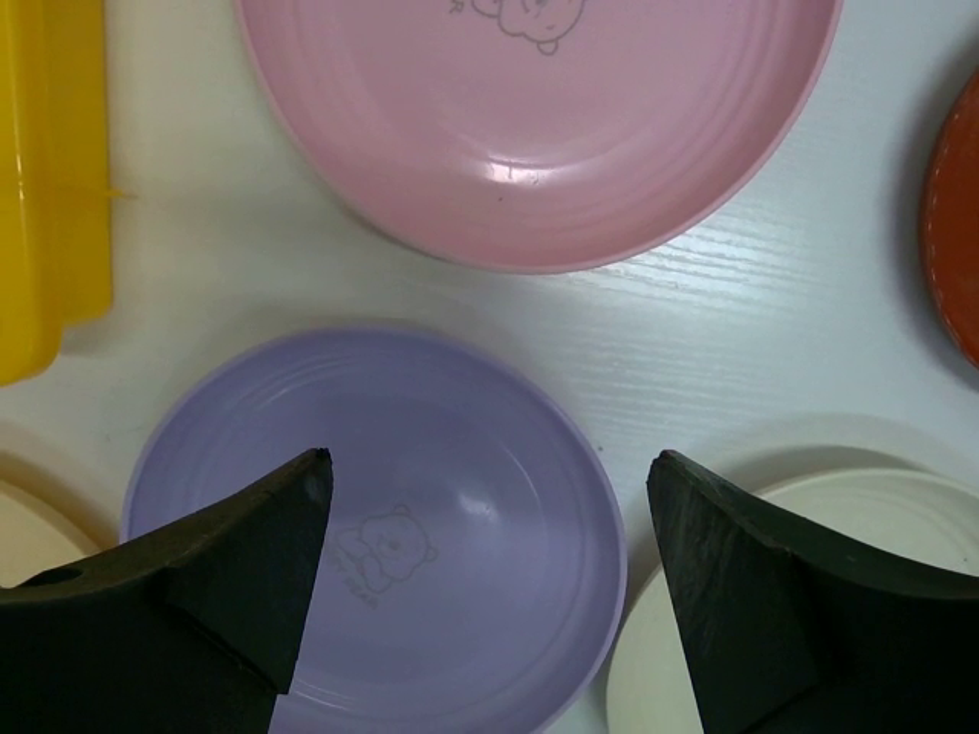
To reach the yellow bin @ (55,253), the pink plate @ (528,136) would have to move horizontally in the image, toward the left.
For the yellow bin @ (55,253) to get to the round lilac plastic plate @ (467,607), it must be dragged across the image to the right.
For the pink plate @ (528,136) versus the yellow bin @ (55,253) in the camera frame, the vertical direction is up.
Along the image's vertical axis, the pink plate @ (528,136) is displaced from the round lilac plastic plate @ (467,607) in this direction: up.
